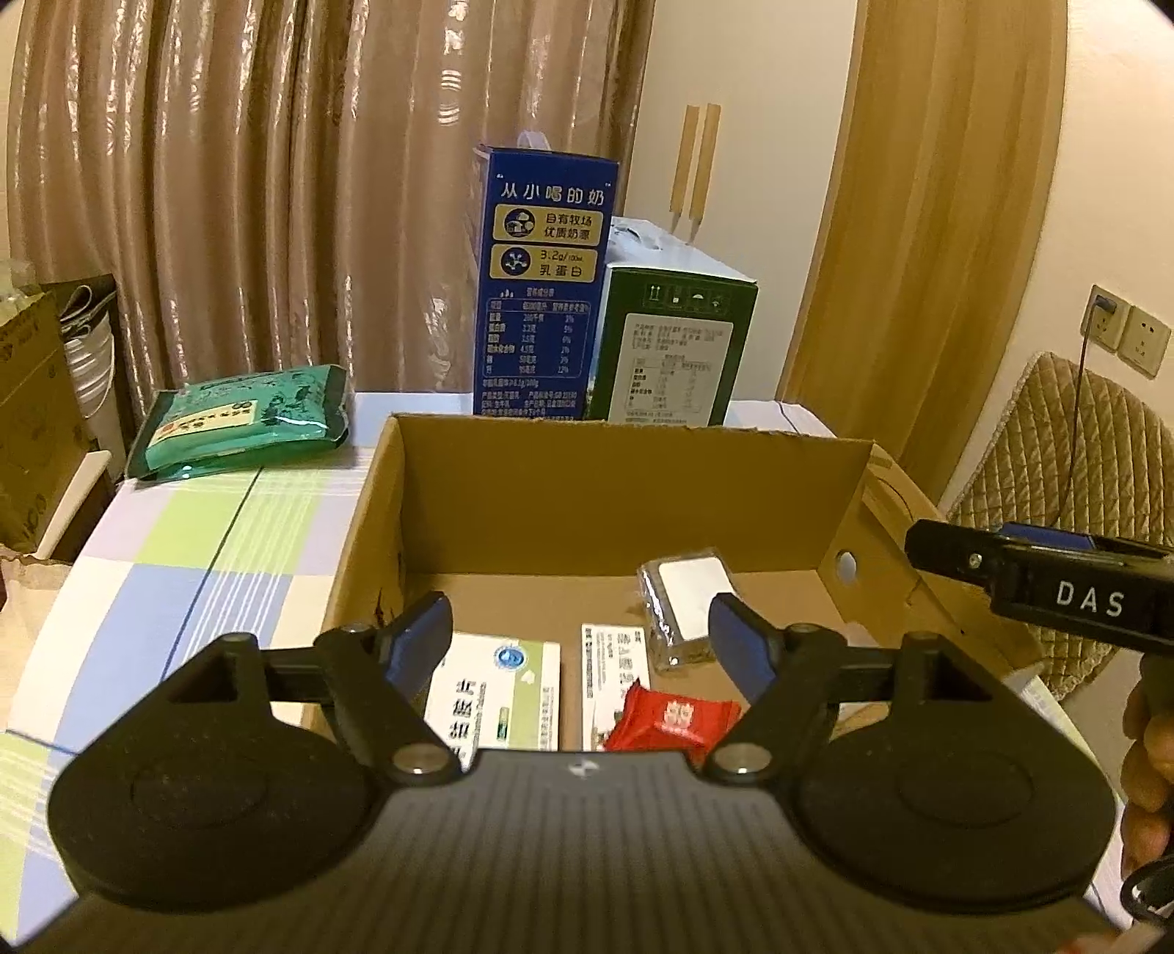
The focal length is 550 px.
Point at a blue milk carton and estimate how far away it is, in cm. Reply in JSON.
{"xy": [543, 287], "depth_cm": 37.6}
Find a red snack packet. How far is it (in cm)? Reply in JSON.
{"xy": [672, 722], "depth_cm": 25.2}
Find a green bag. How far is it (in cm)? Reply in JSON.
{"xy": [243, 422], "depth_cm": 40.8}
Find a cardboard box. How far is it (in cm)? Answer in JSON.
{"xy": [624, 478], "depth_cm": 33.8}
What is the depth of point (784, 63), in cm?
57.1
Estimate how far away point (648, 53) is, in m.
1.01
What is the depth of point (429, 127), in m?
1.07
